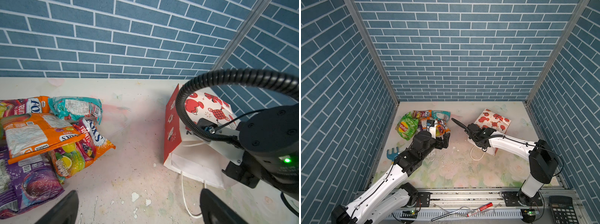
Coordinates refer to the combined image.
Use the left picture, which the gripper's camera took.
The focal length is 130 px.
Using depth, how far is the teal packet near column 76, row 107 from the purple packet near column 22, row 180 in centimetres? A rough figure will do. Digits only.
=> 18
Which of the two, the teal packet near column 76, row 107 or the purple packet near column 22, row 180, is further from the camera?
=> teal packet
Compare the spot at column 142, row 165 with the spot at column 138, row 87: which one is closer to the camera?
=> spot at column 142, row 165
How much distance separates the camera from the spot at column 229, row 32 in centimetres? A rough figure will do. Digits only.
=> 69
Tell me how far into the scene the spot at column 233, row 161 sits, measured from the camera. Answer in centimetres. A rough figure will do. Digits only.
=> 21
